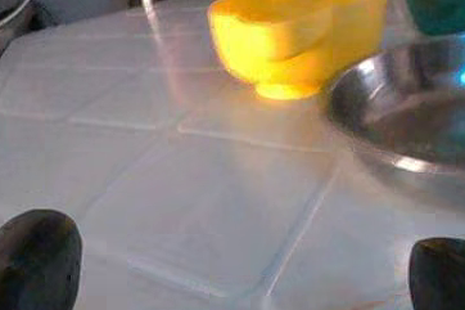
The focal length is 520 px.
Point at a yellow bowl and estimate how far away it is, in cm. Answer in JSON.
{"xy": [284, 34], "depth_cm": 27.5}
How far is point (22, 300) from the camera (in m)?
0.073
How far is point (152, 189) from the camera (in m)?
0.266
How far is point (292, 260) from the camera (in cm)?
19.4
